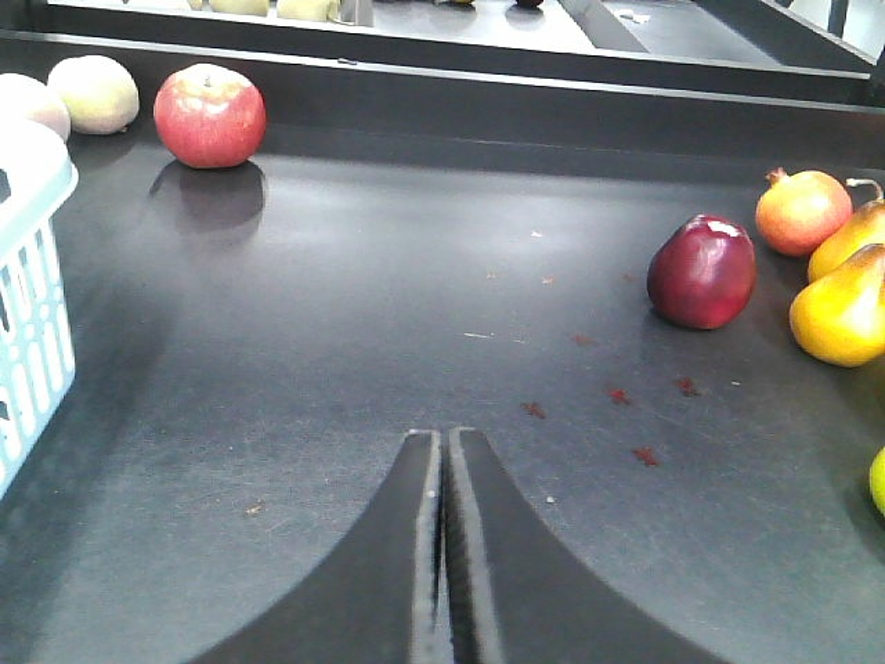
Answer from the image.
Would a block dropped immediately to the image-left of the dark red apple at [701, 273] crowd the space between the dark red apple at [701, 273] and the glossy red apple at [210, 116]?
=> yes
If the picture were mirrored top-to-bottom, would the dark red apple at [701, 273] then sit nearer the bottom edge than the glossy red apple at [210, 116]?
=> no
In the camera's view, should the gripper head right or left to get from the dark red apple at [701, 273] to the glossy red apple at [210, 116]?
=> left
